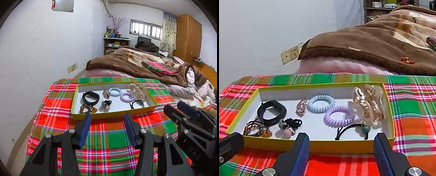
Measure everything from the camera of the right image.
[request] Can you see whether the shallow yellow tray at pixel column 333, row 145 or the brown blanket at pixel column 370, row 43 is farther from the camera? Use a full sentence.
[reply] Of the pair the shallow yellow tray at pixel column 333, row 145 and the brown blanket at pixel column 370, row 43, the one farther out is the brown blanket.
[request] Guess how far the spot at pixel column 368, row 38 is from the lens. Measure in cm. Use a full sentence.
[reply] The z-distance from the camera to the spot at pixel column 368, row 38 is 63.8cm.
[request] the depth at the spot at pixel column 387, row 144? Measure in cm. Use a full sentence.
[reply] Seen from the camera, the spot at pixel column 387, row 144 lies at a depth of 10.1cm.
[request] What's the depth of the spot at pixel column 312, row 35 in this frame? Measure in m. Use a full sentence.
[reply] The spot at pixel column 312, row 35 sits 1.548m from the camera.
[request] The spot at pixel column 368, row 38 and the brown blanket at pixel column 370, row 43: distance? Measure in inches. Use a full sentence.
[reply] The estimated distance from the brown blanket at pixel column 370, row 43 to the spot at pixel column 368, row 38 is 1.2in.
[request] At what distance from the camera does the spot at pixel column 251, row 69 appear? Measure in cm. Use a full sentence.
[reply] Along the camera's viewing axis, the spot at pixel column 251, row 69 is 110.8cm out.
